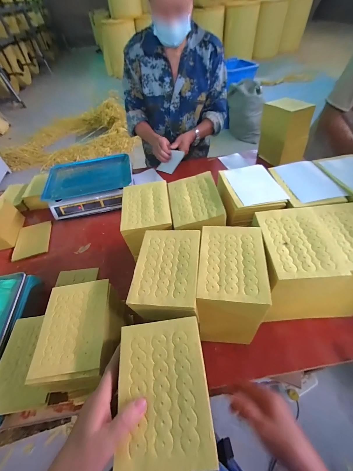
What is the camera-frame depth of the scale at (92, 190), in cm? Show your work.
Edge pixels: (41, 196), (132, 179)
Physical size across the line of sight ≈ 38.2 cm
Apparent size = √((132 - 41)² + (196 - 179)²) = 93 px
Focal length ≈ 200 px
Distance from the camera = focal length · physical size / apparent size = 200 · 38.2 / 93 = 82.2 cm
